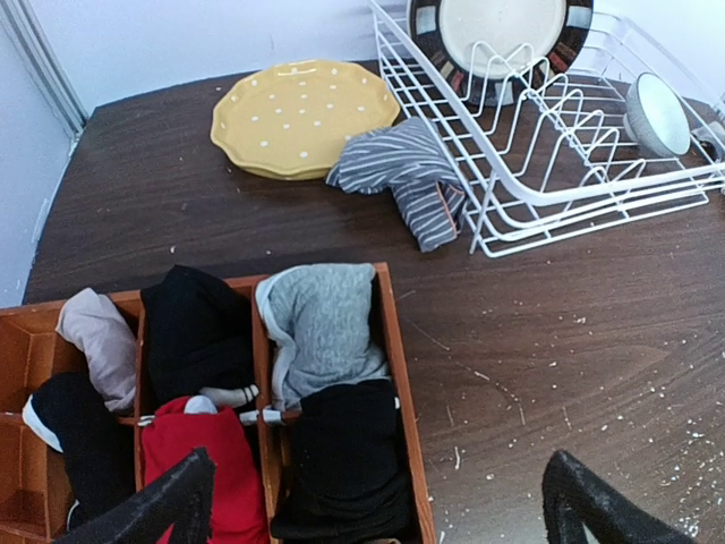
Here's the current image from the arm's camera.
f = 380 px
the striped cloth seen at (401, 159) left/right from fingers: Right: 17 mm
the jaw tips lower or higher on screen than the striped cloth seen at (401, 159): Lower
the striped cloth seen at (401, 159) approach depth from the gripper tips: 231 mm
